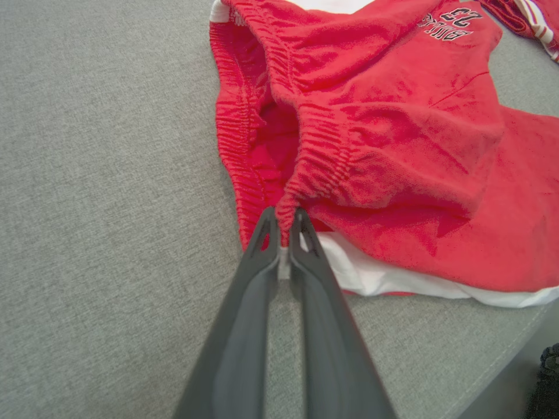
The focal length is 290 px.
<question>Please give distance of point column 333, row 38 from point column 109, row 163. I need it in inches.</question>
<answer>6.2 inches</answer>
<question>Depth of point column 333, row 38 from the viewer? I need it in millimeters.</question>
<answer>184 millimeters</answer>
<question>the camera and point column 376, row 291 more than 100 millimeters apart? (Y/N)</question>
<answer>Y</answer>
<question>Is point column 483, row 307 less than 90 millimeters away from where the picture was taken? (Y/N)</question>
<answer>N</answer>
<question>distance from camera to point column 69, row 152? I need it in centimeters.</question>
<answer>14.7 centimeters</answer>
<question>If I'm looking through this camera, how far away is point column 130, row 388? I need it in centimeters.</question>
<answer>11.6 centimeters</answer>
